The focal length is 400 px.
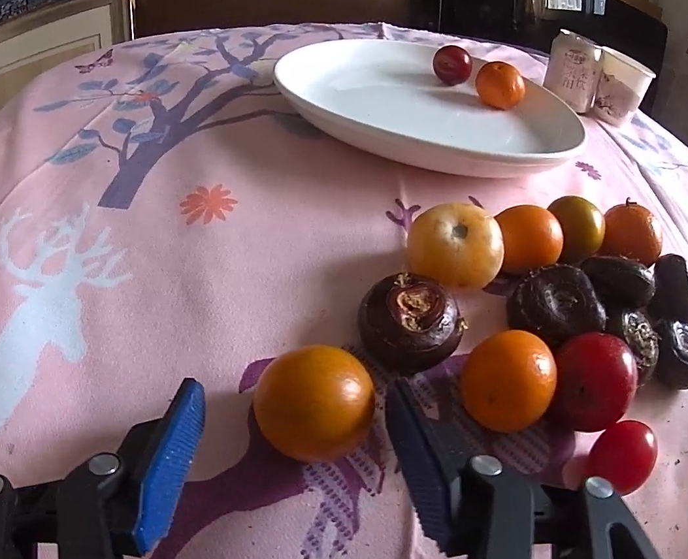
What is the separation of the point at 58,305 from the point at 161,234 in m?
0.07

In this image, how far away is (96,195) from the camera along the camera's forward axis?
212 mm

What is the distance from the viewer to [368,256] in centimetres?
19.3

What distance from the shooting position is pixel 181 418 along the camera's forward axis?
3.61 inches

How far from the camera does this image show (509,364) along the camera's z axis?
0.12 metres

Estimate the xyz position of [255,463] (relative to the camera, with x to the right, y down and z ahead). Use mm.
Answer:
(-28, 62, 123)

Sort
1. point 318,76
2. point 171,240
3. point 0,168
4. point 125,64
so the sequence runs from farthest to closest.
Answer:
point 125,64, point 318,76, point 0,168, point 171,240

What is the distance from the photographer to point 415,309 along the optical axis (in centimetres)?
14.9

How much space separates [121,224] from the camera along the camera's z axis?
0.20 meters

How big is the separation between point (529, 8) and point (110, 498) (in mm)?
2926

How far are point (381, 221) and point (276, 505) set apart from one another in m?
0.15

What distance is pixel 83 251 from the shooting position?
18.0cm

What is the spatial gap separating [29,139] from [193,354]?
27.7cm

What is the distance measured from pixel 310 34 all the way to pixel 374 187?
1.143ft

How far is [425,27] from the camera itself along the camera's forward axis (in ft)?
3.32

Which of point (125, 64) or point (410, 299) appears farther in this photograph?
point (125, 64)

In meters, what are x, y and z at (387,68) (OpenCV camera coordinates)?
(0.049, -0.210, 0.364)

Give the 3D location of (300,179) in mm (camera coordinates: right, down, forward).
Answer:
(-25, -59, 231)

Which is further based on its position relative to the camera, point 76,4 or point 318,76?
point 76,4

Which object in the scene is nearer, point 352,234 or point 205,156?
point 352,234

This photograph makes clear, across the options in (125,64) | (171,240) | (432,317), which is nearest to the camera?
(432,317)

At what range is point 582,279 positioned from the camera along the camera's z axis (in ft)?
0.53

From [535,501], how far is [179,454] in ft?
0.27
